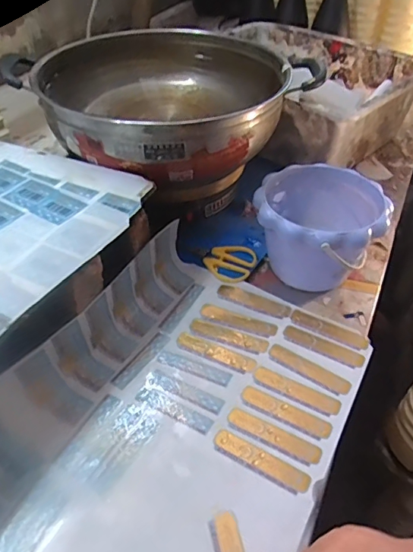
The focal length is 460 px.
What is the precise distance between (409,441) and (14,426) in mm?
524

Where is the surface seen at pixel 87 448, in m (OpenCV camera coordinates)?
(-0.112, 0.162, 0.435)

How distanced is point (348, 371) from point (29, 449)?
0.333 m

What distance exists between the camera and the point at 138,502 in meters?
0.402

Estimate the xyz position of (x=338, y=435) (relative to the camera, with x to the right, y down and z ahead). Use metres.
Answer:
(0.130, 0.156, 0.449)

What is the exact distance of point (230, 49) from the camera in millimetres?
703

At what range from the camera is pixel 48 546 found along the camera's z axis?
0.377m

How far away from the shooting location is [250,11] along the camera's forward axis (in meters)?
1.175

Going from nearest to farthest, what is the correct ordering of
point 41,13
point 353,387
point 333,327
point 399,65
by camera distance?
point 353,387 → point 333,327 → point 399,65 → point 41,13

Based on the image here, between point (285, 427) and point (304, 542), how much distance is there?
10.4 centimetres

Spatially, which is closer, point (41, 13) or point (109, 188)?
point (109, 188)

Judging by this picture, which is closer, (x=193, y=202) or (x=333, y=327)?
(x=333, y=327)

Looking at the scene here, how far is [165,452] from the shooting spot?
437 millimetres

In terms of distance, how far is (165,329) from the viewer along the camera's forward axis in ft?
1.813

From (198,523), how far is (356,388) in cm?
21.5

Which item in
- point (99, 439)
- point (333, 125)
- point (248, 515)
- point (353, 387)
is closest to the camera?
point (248, 515)

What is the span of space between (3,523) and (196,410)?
193 mm

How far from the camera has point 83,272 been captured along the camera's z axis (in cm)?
45.7

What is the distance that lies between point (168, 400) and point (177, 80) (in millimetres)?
505

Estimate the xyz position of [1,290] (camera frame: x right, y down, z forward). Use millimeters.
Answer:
(-181, 12, 412)

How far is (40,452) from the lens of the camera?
1.417ft

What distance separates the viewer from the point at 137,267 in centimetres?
54.1

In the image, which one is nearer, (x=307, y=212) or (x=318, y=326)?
(x=318, y=326)
